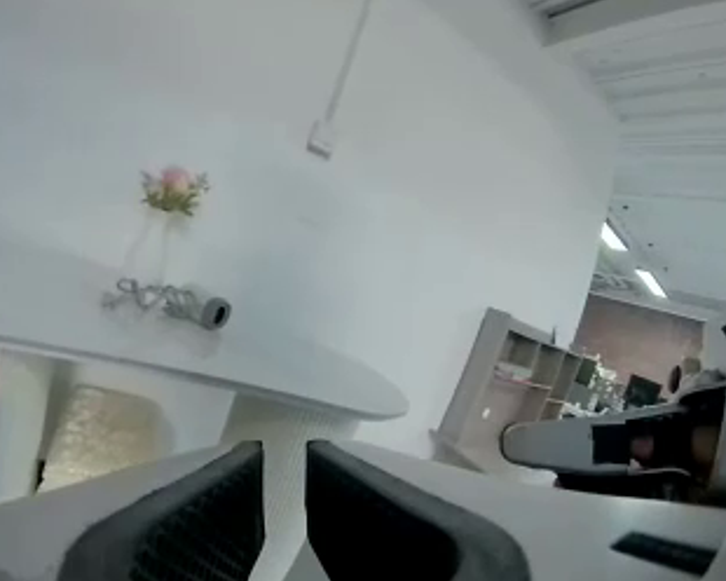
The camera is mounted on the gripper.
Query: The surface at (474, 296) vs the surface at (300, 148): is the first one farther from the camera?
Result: Yep.
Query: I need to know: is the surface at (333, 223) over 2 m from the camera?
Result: Nope.
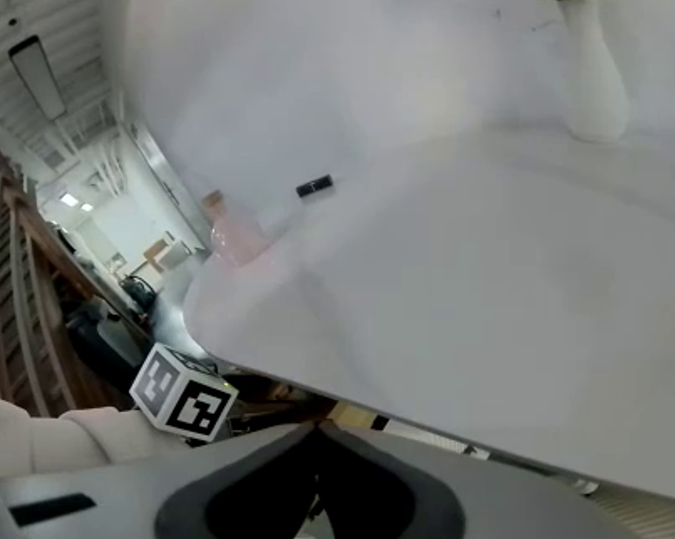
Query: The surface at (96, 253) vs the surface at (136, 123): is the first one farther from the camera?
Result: Yep.
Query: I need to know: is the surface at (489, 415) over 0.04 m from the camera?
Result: Yep.
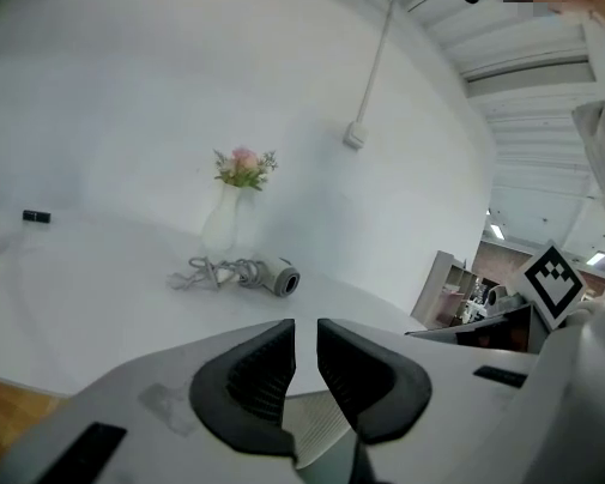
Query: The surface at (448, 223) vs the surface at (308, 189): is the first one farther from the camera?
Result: Yep.
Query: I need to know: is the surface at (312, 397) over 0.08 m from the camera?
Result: Yep.
